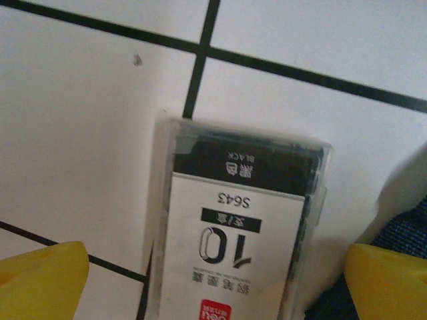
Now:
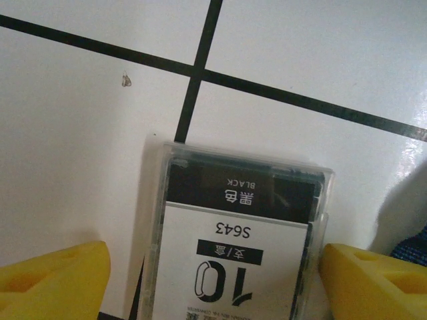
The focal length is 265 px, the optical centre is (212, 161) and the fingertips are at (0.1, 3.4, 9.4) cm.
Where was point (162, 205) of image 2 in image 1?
[170, 176]
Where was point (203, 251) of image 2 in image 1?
[207, 218]
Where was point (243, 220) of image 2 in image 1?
[243, 191]
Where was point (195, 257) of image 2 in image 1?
[200, 223]
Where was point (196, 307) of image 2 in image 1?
[201, 267]
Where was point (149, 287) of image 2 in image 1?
[160, 248]
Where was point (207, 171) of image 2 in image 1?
[210, 145]
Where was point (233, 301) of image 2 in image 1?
[233, 263]
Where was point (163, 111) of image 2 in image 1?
[172, 88]
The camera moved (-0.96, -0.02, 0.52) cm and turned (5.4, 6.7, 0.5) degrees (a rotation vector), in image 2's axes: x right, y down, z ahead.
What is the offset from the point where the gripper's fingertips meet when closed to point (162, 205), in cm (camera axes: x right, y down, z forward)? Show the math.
Match in image 1: (170, 176)
Lens distortion: small
Corrected for the turn = (170, 176) rotated by (-5.4, -6.7, -0.5) degrees = (137, 203)
Disparity in x = 137 - 162 = -25 px
Pixels from centre = 137 - 212 = -75 px
Depth = (focal length · move right - pixels from centre · move ahead) / disparity = (265 · (-0.96) - (-75) · 0.52) / (-25) = (-254.4 - (-39)) / (-25) = -215.4 / (-25) = 8.6 cm
Right of the camera = (x - centre x) · depth / focal length = (162 - 212) · 8.6 / 265 = -1.6 cm
Down from the camera = (y - centre y) · depth / focal length = (205 - 161) · 8.6 / 265 = 1.4 cm
Offset = (right, down, depth) - fingertips = (-1.6, 1.4, 8.6) - (0.1, 3.4, 9.4) = (-1.7, -2.0, -0.8) cm
Is that point where the fingertips would close? no
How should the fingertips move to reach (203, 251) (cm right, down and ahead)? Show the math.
Match in image 1: (207, 218)
Lens distortion: small
Corrected for the turn = (207, 218) rotated by (-5.4, -6.7, -0.5) degrees = (176, 246)
Disparity in x = 176 - 203 = -27 px
Pixels from centre = 176 - 212 = -36 px
Depth = (focal length · move right - pixels from centre · move ahead) / disparity = (265 · (-0.96) - (-36) · 0.52) / (-27) = (-254.4 - (-18.72)) / (-27) = -235.68 / (-27) = 8.7 cm
Right of the camera = (x - centre x) · depth / focal length = (203 - 212) · 8.7 / 265 = -0.3 cm
Down from the camera = (y - centre y) · depth / focal length = (251 - 161) · 8.7 / 265 = 3.0 cm
Offset = (right, down, depth) - fingertips = (-0.3, 3.0, 8.7) - (0.1, 3.4, 9.4) = (-0.4, -0.4, -0.7) cm
Is that point where the fingertips would close? yes
